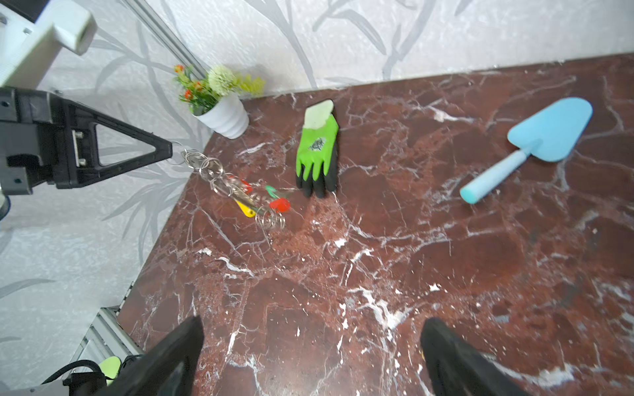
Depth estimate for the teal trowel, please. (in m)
0.323 m
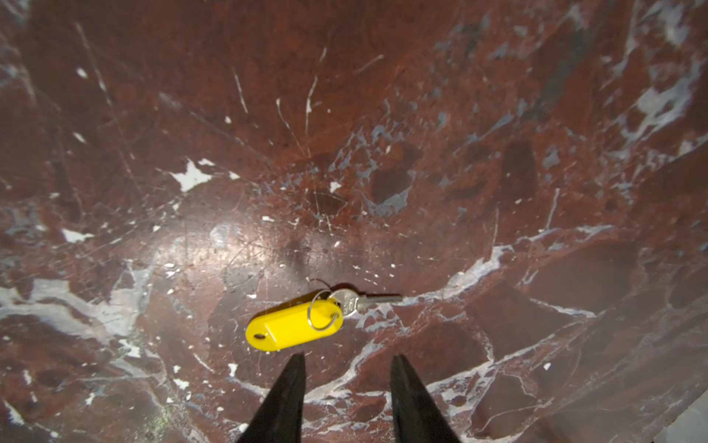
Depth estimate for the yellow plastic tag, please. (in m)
0.120 m
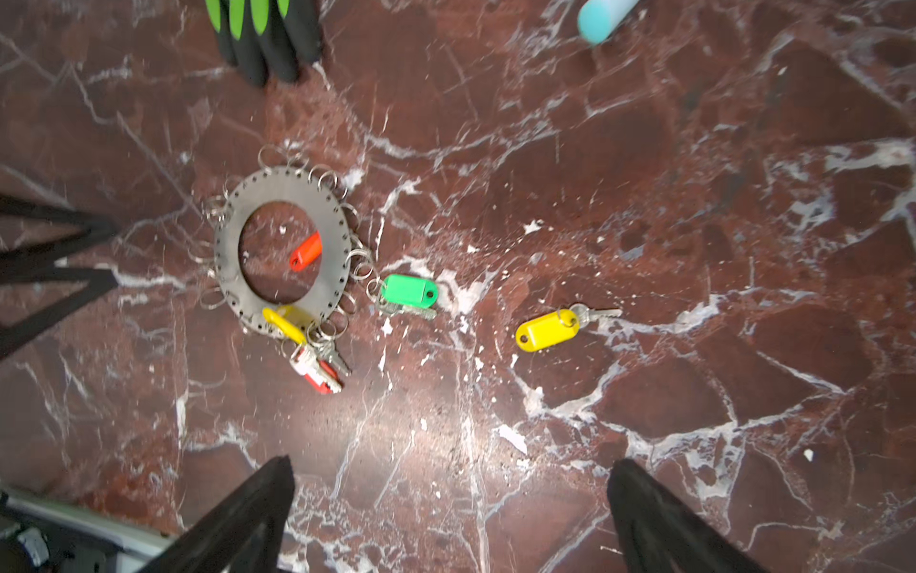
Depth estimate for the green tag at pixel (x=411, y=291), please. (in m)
0.265 m
